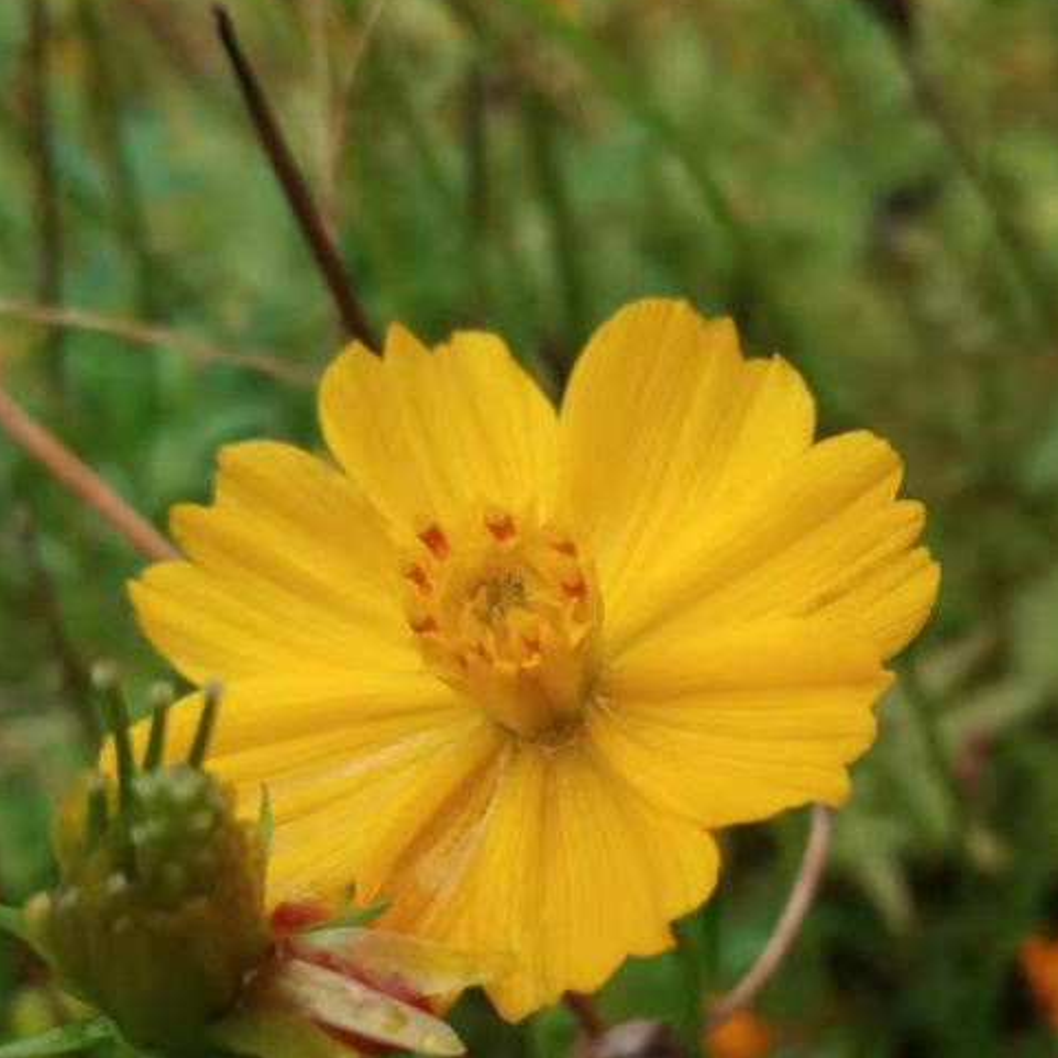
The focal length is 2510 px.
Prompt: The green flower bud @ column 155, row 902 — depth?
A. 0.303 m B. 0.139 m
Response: B.

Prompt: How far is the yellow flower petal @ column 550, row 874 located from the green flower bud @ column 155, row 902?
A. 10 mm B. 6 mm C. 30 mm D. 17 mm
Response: C.

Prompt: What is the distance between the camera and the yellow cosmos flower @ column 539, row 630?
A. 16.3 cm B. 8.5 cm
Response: A.

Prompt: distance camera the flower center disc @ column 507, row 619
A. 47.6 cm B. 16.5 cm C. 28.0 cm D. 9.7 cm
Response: B.

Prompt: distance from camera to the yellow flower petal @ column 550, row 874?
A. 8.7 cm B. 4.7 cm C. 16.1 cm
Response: C.

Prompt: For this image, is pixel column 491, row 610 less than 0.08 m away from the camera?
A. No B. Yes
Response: A.

